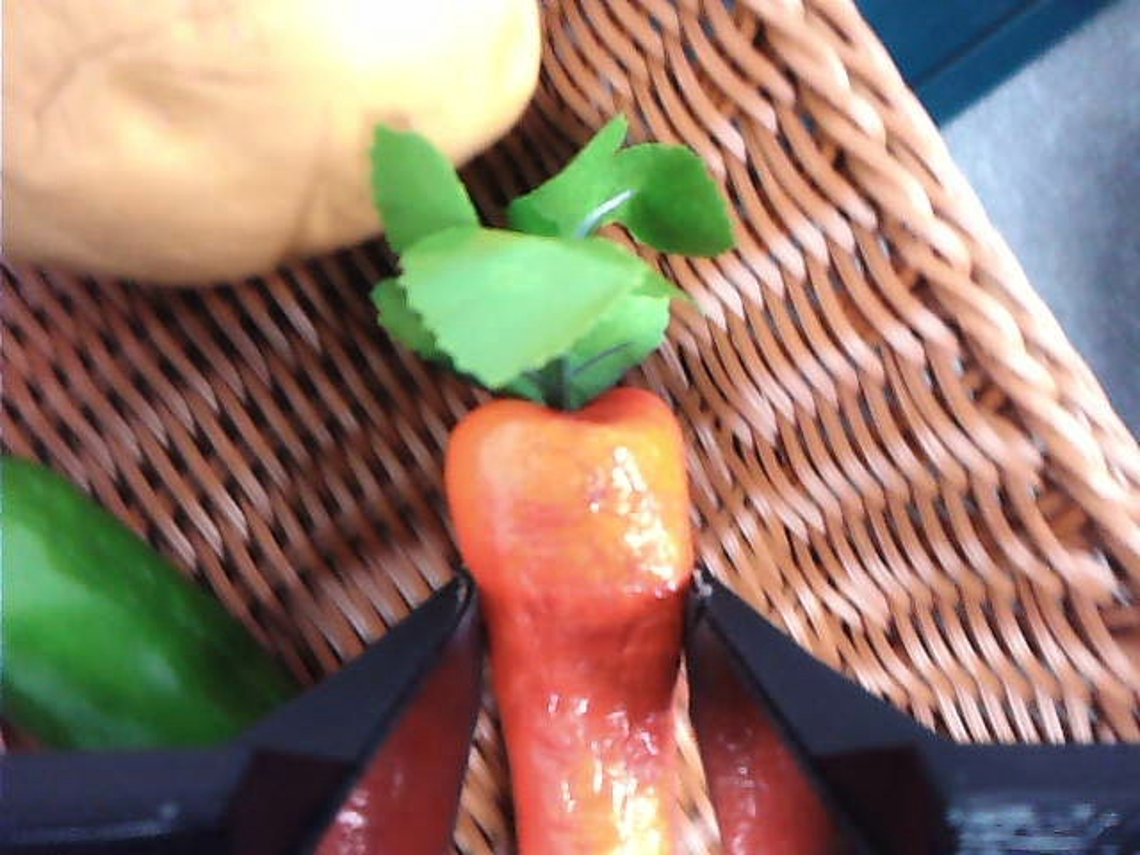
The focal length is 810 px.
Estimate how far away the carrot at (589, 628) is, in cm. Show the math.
Physical span ≈ 2.8 cm
Endpoints: (490, 638), (683, 619)
Span in pixels = sqrt((683 - 490)^2 + (638 - 619)^2) = 194 px
Depth = focal length * physical span / span in pixels = 810 * 2.8 / 194 = 11.7 cm
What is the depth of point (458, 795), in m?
0.12
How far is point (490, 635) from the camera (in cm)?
11.9
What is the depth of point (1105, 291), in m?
0.19
